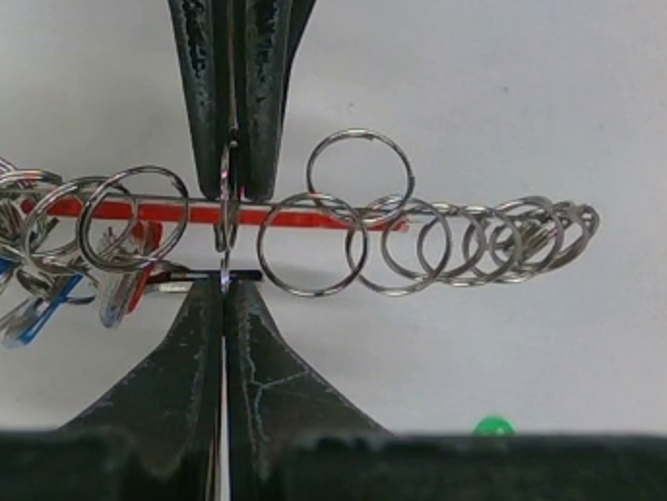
**Question:** Of the two, the spot at (x=63, y=416) and the spot at (x=342, y=175), which one is farther back? Use a full sentence.
**Answer:** Of the spot at (x=63, y=416) and the spot at (x=342, y=175), the more distant from the viewpoint is the spot at (x=342, y=175).

**Question:** The spot at (x=63, y=416) and the spot at (x=501, y=325): distance? Use a full sentence.
**Answer:** The spot at (x=63, y=416) and the spot at (x=501, y=325) sit about 18.2 centimeters from each other.

**Question:** Please give distance of the spot at (x=332, y=0) from the spot at (x=198, y=80). Use a full sentence.
**Answer:** Taking depth into account, the spot at (x=332, y=0) and the spot at (x=198, y=80) are 19.7 centimeters apart.

**Question:** What's the z-distance of the spot at (x=198, y=80) from the camera? Use a full sentence.
**Answer:** The depth of the spot at (x=198, y=80) is 12.2 centimeters.

